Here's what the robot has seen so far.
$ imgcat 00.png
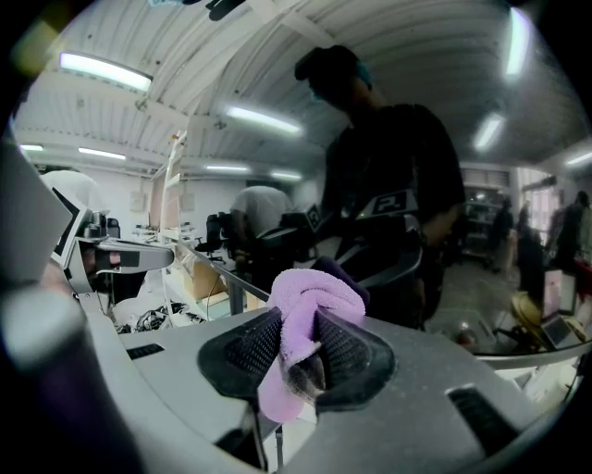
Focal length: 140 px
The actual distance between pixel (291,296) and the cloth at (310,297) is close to 1.4 cm.
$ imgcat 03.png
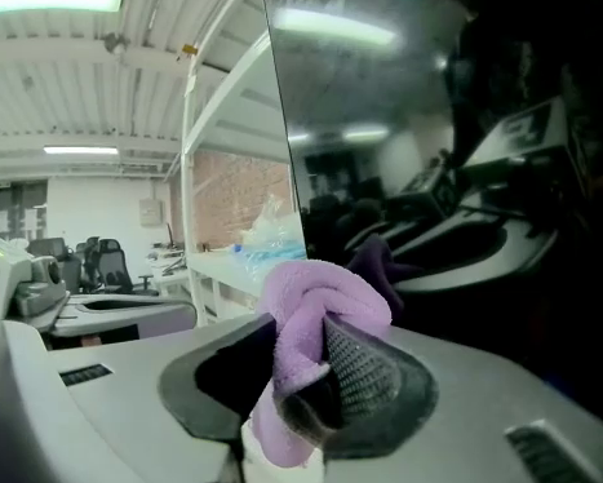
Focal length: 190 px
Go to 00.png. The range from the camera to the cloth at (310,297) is 10.0 cm.
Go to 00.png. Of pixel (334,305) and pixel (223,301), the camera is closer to pixel (334,305).
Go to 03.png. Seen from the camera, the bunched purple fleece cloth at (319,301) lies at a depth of 10.4 cm.
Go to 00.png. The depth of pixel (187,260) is 76.4 cm.
